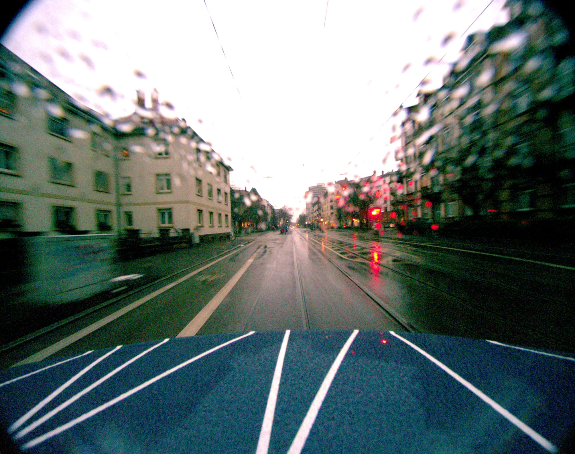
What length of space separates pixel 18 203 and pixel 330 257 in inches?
668

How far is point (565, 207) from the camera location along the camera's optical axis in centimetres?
1275

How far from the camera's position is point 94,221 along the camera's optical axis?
15100 mm

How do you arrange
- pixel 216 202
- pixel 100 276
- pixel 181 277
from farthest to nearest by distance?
pixel 216 202 → pixel 181 277 → pixel 100 276

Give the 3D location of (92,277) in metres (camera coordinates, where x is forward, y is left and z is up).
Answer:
(5.00, 4.87, -1.20)

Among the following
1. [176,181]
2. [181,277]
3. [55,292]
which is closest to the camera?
[55,292]

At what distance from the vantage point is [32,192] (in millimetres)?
11547

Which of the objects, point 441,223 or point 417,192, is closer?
point 441,223

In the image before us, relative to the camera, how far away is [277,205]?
6254 cm

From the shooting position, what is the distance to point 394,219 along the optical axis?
7005 cm

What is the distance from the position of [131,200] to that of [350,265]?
62.3 feet

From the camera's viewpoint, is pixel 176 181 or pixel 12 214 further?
pixel 176 181

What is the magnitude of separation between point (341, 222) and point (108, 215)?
221ft

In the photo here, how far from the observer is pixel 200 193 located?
19.9 m

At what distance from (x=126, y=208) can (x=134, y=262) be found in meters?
9.53

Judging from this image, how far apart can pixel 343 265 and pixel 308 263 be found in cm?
146

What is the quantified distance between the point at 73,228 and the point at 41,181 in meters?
3.16

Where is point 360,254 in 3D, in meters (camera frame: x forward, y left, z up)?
(10.27, -3.67, -1.28)

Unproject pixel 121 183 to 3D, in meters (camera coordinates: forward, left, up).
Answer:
(17.42, 14.45, 3.93)

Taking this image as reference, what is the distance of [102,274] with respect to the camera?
525 cm

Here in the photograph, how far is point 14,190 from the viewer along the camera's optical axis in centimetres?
1082

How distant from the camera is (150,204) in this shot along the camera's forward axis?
684 inches

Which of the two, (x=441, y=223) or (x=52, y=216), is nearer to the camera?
(x=52, y=216)
